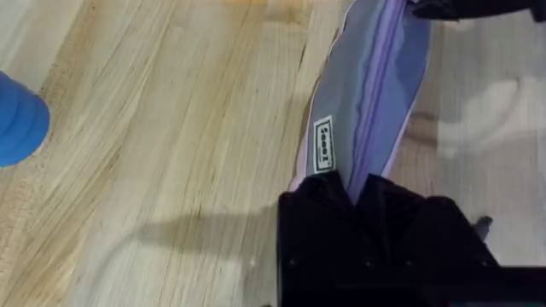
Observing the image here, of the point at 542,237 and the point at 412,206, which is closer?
the point at 412,206

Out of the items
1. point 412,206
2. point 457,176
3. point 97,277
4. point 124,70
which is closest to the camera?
point 412,206

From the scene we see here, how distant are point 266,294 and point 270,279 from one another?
0.038 ft

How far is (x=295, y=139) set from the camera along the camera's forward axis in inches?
10.98

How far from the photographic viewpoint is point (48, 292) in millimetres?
237

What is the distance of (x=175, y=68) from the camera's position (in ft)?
0.970

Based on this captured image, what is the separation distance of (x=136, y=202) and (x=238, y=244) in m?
0.092

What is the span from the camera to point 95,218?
25.4 cm

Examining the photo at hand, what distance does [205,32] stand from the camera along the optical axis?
1.010 feet

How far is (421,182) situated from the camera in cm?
27.1

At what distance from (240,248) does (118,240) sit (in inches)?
3.86

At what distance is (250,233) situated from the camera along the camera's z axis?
0.254m

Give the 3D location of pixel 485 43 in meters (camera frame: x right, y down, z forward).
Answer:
(0.218, -0.114, 0.314)

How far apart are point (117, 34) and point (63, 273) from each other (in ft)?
0.723

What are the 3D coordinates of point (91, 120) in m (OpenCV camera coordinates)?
(-0.160, -0.032, 0.278)

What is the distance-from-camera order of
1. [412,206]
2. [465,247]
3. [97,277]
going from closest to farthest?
[465,247]
[412,206]
[97,277]

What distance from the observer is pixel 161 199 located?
0.260 metres

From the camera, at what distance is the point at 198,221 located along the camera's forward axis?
256 millimetres

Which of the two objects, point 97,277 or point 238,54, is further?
point 238,54

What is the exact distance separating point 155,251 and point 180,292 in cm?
3.8

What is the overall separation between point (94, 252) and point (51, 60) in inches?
7.35

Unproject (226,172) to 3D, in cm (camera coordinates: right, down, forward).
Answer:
(-3.8, 1.4, 26.8)
